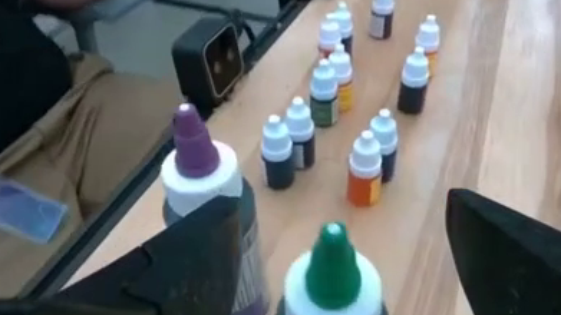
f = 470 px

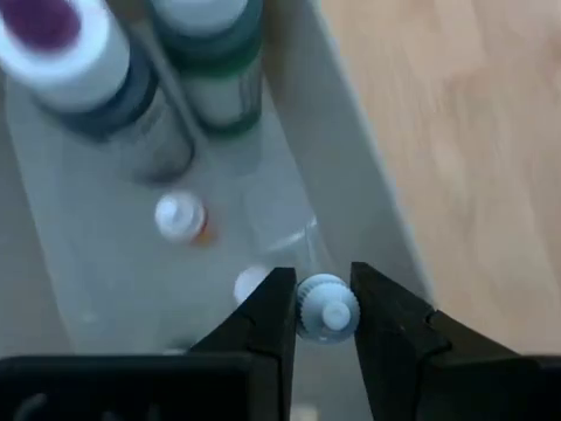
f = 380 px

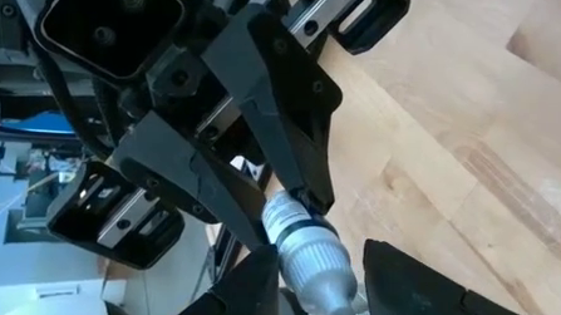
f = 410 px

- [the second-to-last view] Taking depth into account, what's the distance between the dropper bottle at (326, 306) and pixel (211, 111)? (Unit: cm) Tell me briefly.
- Straight-line distance, the dropper bottle at (326, 306) to pixel (211, 111): 10.1 cm.
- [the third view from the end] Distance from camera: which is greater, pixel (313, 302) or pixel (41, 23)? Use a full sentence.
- Out of pixel (313, 302) and pixel (41, 23), the one further from the camera is pixel (41, 23).
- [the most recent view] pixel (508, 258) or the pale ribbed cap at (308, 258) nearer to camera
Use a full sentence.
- The nearer to the camera, of pixel (508, 258) and the pale ribbed cap at (308, 258), is the pale ribbed cap at (308, 258).
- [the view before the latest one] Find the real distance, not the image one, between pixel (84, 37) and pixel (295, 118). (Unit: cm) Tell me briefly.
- The distance of pixel (84, 37) from pixel (295, 118) is about 10.0 cm.
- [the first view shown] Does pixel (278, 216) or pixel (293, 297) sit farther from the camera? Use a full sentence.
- Depth comparison of pixel (278, 216) and pixel (293, 297): the farther is pixel (278, 216).
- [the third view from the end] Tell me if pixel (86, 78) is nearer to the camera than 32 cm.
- nope
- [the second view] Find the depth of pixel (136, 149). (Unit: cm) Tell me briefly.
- Along the camera's viewing axis, pixel (136, 149) is 13.4 cm out.
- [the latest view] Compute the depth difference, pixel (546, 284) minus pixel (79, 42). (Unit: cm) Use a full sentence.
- The additional distance from the camera to pixel (546, 284), beyond pixel (79, 42), is 12.3 cm.
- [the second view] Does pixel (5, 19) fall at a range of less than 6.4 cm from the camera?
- nope
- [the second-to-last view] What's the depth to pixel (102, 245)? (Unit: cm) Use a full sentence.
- The estimated depth of pixel (102, 245) from the camera is 17.8 cm.
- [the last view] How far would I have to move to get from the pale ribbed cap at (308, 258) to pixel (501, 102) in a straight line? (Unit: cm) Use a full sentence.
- Measured in 3D, the distance from the pale ribbed cap at (308, 258) to pixel (501, 102) is 28.7 cm.
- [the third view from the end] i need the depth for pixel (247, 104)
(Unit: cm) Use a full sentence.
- The estimated depth of pixel (247, 104) from the camera is 34.5 cm.
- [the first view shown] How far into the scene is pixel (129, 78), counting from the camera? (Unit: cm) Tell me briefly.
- Pixel (129, 78) has a depth from the camera of 78.6 cm.
